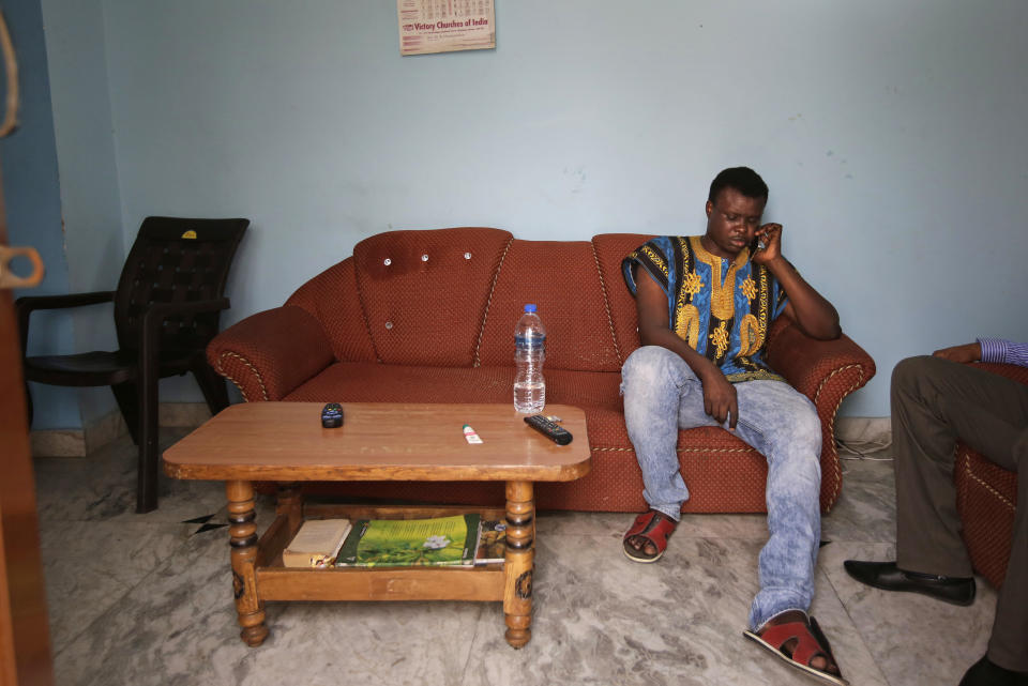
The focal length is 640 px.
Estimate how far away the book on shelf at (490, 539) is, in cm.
157.7
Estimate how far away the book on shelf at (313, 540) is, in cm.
155.8
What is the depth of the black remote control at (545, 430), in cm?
148.9
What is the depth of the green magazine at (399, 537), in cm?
156.7
